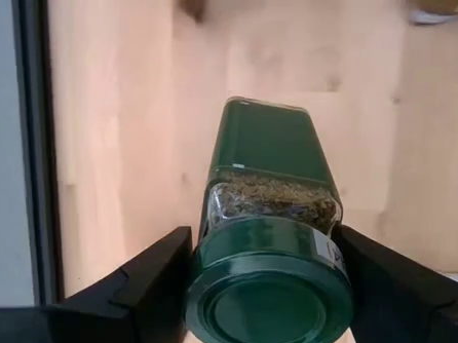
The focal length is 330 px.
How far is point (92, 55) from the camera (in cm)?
29.3
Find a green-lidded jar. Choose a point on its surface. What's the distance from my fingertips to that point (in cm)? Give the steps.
Where the fingertips would meet: pixel (261, 246), depth ≈ 11.0 cm
Green-lidded jar: pixel (270, 301), depth ≈ 8.1 cm
Ahead = object depth - fingertip depth = 8.1 - 11.0 = -2.9 cm
Right of the fingertips ≈ 0.0 cm
Down from the fingertips ≈ 0.8 cm
Straight-line distance = sqrt(ahead^2 + right^2 + down^2) = sqrt((-2.9)^2 + 0.0^2 + 0.8^2) = 3.0 cm
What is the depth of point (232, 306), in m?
0.082
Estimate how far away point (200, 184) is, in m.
0.300
